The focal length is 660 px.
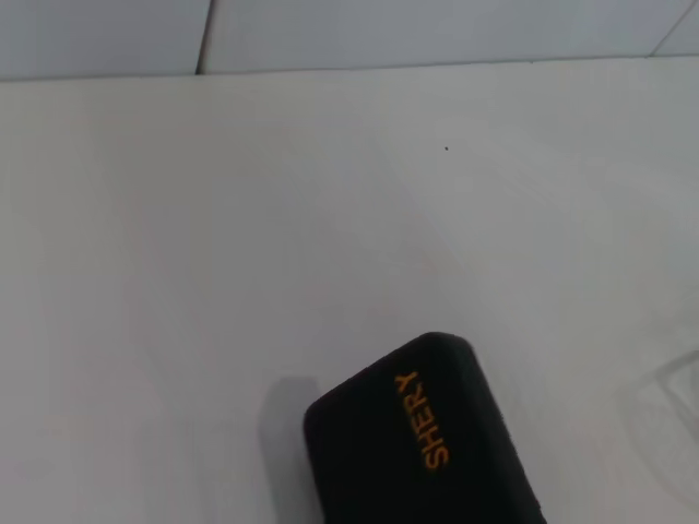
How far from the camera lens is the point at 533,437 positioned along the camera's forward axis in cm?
28.5

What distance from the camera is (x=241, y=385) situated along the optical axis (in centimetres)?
25.3

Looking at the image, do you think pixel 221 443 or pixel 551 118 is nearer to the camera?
pixel 221 443

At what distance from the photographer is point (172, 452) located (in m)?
0.229

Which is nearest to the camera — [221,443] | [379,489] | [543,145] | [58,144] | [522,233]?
[379,489]

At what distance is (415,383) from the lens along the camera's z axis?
204 mm

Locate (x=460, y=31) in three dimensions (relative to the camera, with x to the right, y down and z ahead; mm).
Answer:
(72, -143, 408)

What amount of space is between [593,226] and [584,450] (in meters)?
0.149

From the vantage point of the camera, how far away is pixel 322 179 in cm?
33.5

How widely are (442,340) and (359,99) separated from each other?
0.215 m

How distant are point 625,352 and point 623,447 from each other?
0.055 m

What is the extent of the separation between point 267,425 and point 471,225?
0.165 metres

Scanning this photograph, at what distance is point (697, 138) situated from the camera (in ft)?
1.629

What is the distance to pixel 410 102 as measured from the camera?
39.9cm

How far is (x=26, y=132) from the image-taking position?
288mm

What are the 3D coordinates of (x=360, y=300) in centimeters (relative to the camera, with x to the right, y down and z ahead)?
(0.8, 1.6, 29.8)

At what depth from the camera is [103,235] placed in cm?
27.1

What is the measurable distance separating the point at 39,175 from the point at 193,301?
0.084 metres

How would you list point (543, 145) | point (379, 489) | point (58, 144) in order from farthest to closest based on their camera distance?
point (543, 145), point (58, 144), point (379, 489)

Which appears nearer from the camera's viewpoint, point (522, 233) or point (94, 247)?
point (94, 247)

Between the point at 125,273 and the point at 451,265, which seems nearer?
the point at 125,273

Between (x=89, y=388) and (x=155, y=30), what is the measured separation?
0.172m

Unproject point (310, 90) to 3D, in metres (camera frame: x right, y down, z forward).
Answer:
(-0.018, -0.098, 0.372)
